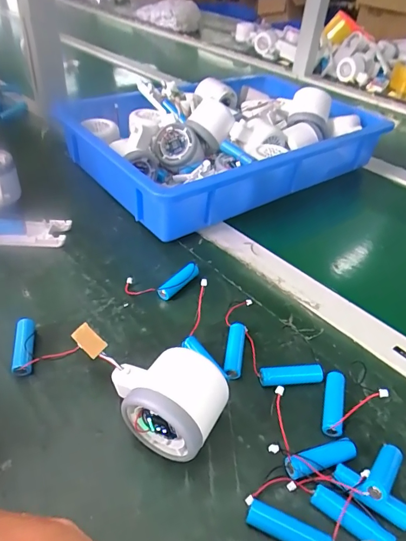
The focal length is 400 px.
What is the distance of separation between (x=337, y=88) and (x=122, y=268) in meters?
0.824

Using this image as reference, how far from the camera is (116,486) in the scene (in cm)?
26.0

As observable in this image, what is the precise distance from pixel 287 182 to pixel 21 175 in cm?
39.4

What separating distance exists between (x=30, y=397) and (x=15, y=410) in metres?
0.013

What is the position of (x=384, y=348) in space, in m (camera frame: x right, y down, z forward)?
(0.165, 0.071, 0.359)

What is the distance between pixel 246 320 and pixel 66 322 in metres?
0.164

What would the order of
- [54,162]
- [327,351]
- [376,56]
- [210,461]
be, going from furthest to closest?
[376,56] → [54,162] → [327,351] → [210,461]

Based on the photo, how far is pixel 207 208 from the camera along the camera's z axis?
0.436 m

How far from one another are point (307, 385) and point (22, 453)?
21.8 centimetres

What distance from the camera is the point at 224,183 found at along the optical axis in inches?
16.63

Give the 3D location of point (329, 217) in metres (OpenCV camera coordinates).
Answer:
(0.207, -0.087, 0.645)

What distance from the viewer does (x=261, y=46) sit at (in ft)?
3.566

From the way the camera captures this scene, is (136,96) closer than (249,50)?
Yes

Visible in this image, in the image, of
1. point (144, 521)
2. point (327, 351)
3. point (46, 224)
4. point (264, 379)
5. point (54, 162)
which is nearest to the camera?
point (144, 521)

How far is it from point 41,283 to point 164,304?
4.93 inches

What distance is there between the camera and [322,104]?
593mm

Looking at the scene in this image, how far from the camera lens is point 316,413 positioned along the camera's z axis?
1.025ft

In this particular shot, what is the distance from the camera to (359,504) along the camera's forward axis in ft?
0.816

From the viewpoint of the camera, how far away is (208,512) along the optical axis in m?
0.252

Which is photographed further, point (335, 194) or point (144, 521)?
point (335, 194)

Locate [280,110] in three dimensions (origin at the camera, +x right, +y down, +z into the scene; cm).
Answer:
(11.8, -24.4, 60.2)

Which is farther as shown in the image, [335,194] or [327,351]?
[335,194]

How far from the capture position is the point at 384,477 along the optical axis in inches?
9.99
